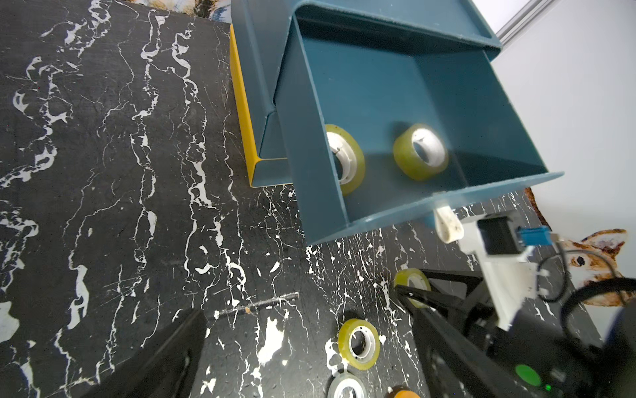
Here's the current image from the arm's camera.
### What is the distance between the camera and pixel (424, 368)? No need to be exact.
Around 9 centimeters.

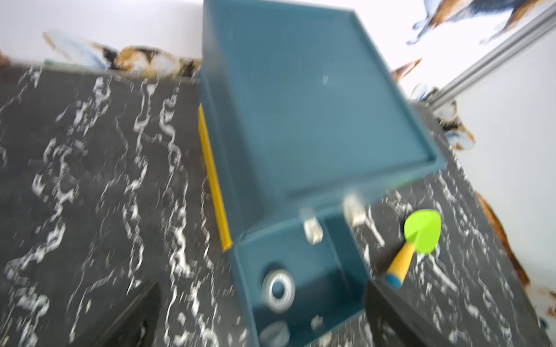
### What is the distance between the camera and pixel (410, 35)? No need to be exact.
Around 47 centimeters.

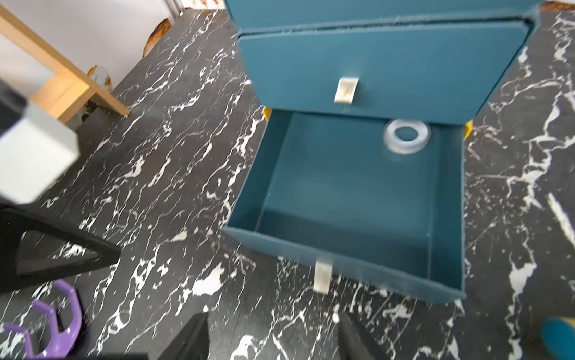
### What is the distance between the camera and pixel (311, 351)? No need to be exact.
Around 20 centimeters.

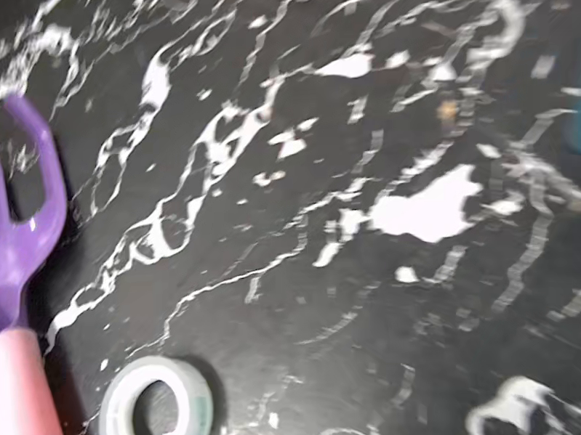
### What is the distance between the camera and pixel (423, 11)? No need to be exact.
Around 22 centimeters.

